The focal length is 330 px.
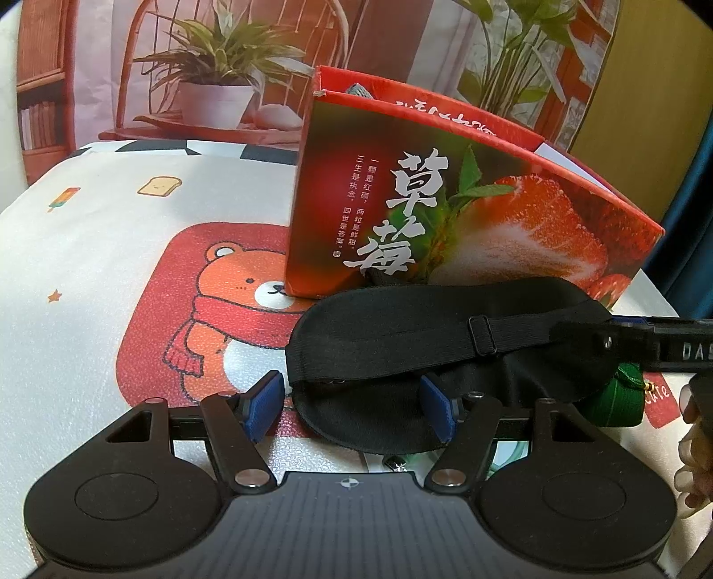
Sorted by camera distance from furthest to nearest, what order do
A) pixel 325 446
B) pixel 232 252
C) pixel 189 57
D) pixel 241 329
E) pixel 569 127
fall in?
pixel 569 127 > pixel 189 57 > pixel 232 252 > pixel 241 329 > pixel 325 446

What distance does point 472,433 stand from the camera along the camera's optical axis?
0.245 ft

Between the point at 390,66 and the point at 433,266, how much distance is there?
1.519ft

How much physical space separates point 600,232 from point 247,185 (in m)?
0.325

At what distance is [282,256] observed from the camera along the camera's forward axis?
0.243m

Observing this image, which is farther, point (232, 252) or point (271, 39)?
point (271, 39)

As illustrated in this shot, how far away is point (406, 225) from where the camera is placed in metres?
0.179

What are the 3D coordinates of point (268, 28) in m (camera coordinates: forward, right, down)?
(0.399, -0.131, -0.445)

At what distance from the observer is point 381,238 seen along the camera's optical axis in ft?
0.604

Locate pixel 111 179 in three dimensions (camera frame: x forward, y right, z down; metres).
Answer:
(0.284, -0.264, -0.132)

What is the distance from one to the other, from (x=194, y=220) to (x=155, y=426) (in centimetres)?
22.2

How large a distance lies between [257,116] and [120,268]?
441 mm

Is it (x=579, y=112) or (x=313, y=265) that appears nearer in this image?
(x=313, y=265)

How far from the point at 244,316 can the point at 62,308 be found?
0.432ft

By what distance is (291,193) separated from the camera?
12.64 inches

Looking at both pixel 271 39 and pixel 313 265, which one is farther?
pixel 271 39

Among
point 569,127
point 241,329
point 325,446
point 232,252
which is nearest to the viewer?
point 325,446

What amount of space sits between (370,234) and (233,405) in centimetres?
12.0

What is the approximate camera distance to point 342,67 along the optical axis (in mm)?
464

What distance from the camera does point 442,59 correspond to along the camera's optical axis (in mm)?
452

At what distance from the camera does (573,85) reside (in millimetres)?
451

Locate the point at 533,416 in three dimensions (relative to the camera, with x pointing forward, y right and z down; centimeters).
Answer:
(8.0, 5.4, 3.4)

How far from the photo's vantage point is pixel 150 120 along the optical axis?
18.94 inches
